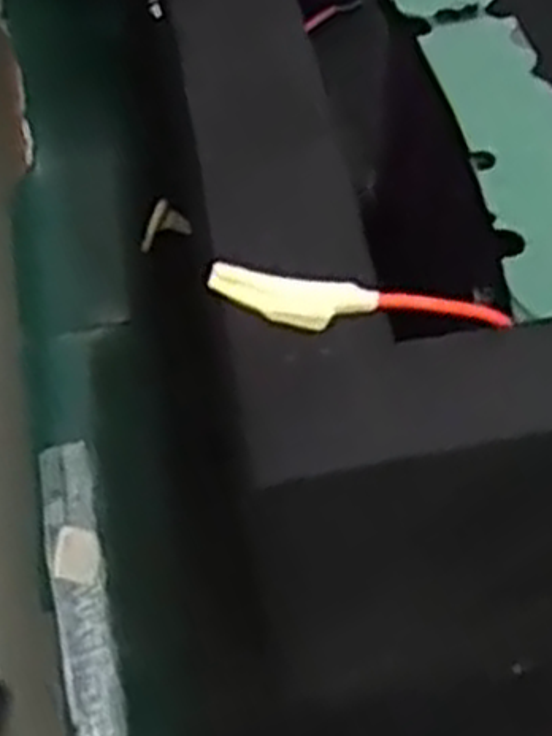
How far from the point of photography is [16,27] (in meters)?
0.530

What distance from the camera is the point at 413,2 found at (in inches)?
10.30

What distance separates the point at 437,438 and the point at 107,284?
0.987 feet

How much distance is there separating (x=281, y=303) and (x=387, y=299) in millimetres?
16

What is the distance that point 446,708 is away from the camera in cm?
29.0

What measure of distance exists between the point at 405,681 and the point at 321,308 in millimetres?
120

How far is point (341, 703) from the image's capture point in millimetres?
270

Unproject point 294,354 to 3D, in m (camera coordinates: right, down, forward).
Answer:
(0.003, -0.002, 0.183)

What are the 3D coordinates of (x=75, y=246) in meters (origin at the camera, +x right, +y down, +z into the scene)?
(-0.075, -0.046, 0.468)

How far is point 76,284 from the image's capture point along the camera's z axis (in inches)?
18.24

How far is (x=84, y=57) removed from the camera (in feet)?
1.704

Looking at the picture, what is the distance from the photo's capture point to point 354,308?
176 mm

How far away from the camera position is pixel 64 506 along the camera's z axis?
433 mm

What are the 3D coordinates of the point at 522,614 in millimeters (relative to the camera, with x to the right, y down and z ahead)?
(48, 48, 244)

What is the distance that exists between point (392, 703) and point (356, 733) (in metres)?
0.021

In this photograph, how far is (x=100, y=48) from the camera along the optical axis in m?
0.515
